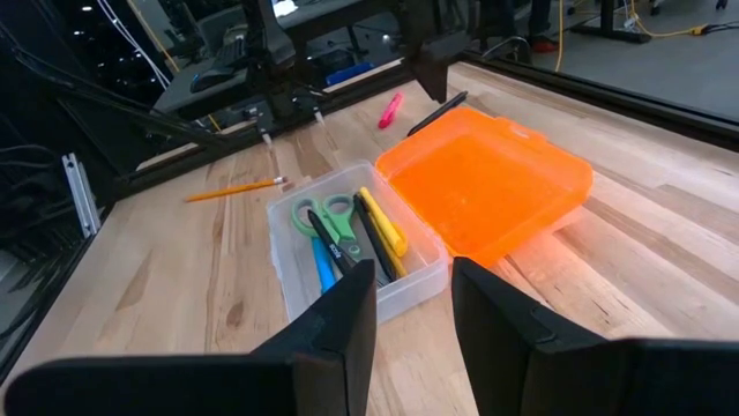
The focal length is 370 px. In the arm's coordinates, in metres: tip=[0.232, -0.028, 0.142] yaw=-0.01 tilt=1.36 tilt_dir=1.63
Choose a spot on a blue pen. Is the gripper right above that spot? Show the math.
Blue pen: pixel (321, 268)
Where the gripper would land: below the image
Error right in the image ≈ -0.109 m
Error up in the image ≈ 0.175 m
Image right, in the arm's axes = (cos(yaw), sin(yaw)) = (cos(-0.01), sin(-0.01)) = (1.000, -0.010)
Image up, in the arm's axes = (-sin(yaw), cos(yaw)) = (0.010, 1.000)
Move = error right * image right + error up * image up = -0.109 * (1.000, -0.010) + 0.175 * (0.010, 1.000) = (-0.107, 0.176) m
Goal = tip + move = (0.232, -0.028) + (-0.107, 0.176) = (0.125, 0.148) m
Length of the move = sqrt((-0.107)^2 + 0.176^2) = 0.206 m
Lined up (within 0.02 m)? 0.206 >= 0.02, so no
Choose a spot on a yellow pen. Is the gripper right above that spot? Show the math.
Yellow pen: pixel (385, 225)
Where the gripper would land: below the image
Error right in the image ≈ -0.047 m
Error up in the image ≈ 0.216 m
Image right, in the arm's axes = (cos(yaw), sin(yaw)) = (cos(-0.01), sin(-0.01)) = (1.000, -0.010)
Image up, in the arm's axes = (-sin(yaw), cos(yaw)) = (0.010, 1.000)
Move = error right * image right + error up * image up = -0.047 * (1.000, -0.010) + 0.216 * (0.010, 1.000) = (-0.045, 0.216) m
Goal = tip + move = (0.232, -0.028) + (-0.045, 0.216) = (0.187, 0.188) m
Length of the move = sqrt((-0.045)^2 + 0.216^2) = 0.221 m
Lined up (within 0.02 m)? 0.221 >= 0.02, so no
